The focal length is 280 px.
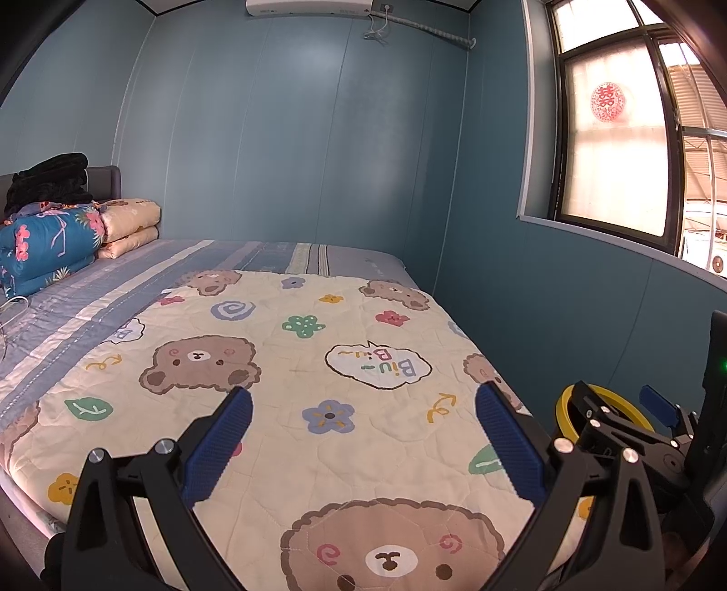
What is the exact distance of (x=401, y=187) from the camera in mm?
1701

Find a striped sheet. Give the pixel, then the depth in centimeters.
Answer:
(182, 264), 110.9 centimeters

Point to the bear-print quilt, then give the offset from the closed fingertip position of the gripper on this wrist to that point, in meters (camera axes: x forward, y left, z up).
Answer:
[296, 387], offset (0.311, 0.111, -0.095)

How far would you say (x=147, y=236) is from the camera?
1.46 metres

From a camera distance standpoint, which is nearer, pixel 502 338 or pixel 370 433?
pixel 370 433

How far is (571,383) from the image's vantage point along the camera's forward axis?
2.175 feet

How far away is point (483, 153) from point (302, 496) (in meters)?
1.69

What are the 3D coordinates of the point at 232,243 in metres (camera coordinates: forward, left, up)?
(1.621, 0.836, 0.417)

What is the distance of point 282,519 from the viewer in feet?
0.71

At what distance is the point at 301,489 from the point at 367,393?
8.33 inches

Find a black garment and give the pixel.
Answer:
(50,182)

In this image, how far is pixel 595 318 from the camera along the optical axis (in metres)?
0.60

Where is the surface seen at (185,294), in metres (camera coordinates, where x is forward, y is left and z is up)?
(0.686, 0.511, 0.041)

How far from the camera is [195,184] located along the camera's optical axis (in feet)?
5.16

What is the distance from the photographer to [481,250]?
133.5 cm

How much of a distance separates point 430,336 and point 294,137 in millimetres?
1589

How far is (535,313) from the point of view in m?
0.90

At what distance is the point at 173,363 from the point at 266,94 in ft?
6.03

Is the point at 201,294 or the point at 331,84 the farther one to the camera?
the point at 331,84

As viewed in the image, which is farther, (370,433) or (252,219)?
(252,219)
